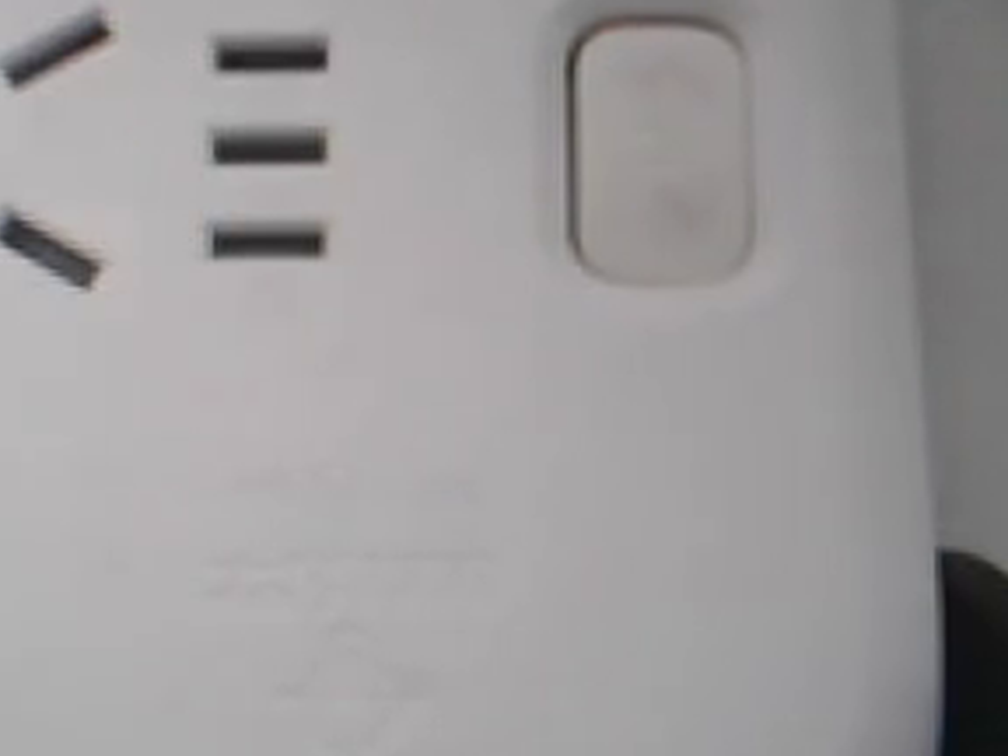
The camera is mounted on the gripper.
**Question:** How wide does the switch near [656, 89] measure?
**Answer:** 1.1cm, roughly.

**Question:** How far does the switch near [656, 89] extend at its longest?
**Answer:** It's 1.7cm long.

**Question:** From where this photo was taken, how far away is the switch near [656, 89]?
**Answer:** I'd say 11.1cm.

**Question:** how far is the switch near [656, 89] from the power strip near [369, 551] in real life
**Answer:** Around 3.5cm.

